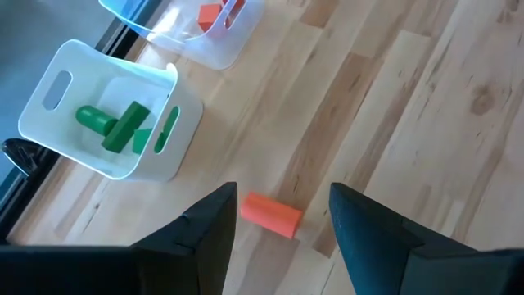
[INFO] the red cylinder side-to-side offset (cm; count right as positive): -0.3
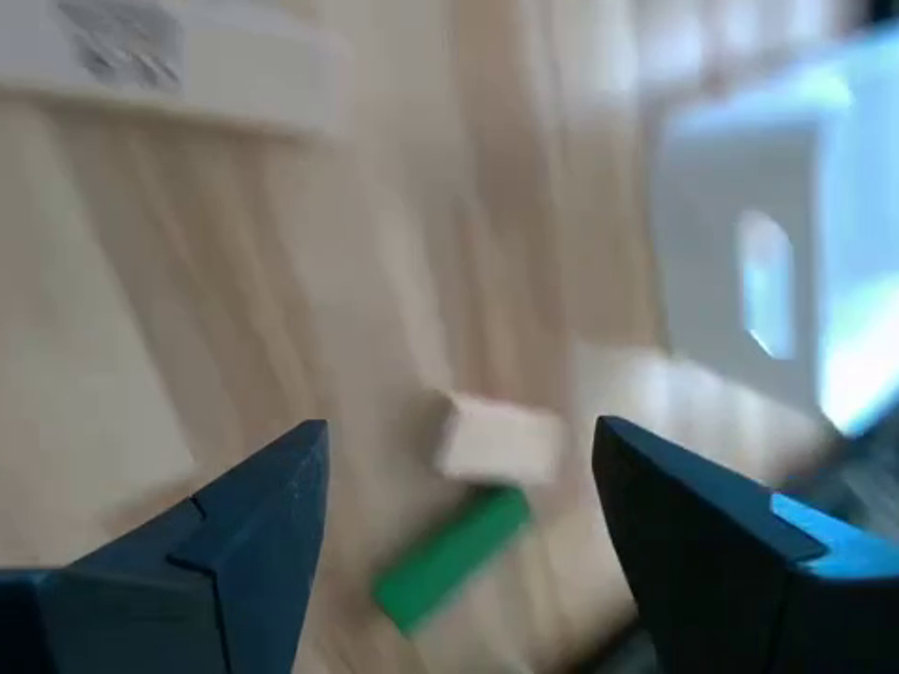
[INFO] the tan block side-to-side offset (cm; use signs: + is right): 2.6
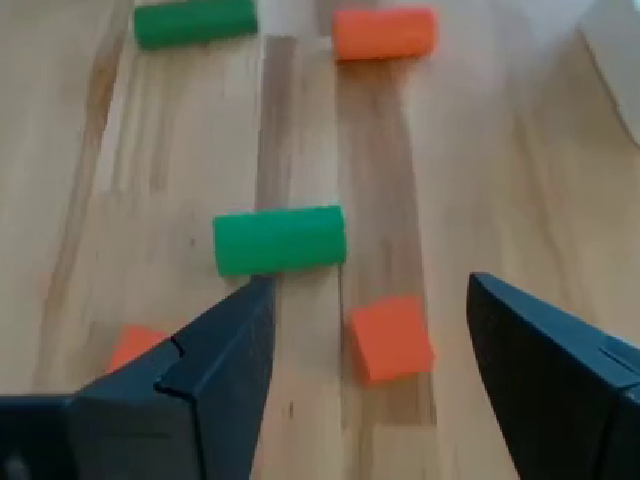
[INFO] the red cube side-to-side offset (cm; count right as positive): 1.5
